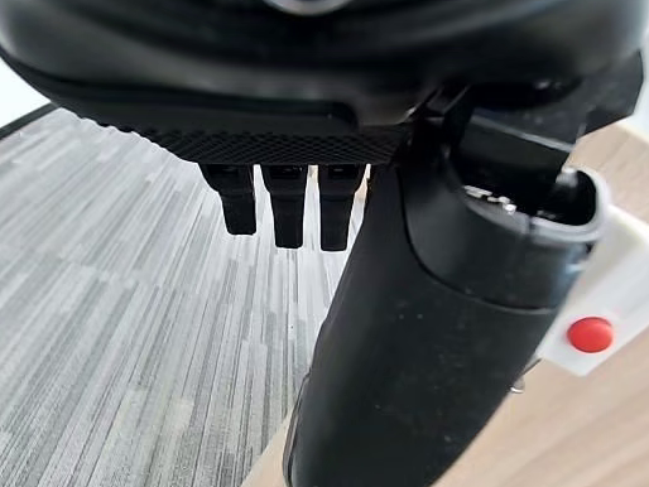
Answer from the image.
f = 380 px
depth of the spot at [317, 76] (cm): 5.1
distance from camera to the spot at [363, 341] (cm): 6.4
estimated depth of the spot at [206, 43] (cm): 4.9
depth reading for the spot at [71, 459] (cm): 69.2
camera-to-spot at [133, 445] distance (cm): 75.4
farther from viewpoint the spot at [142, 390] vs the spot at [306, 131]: spot at [142, 390]
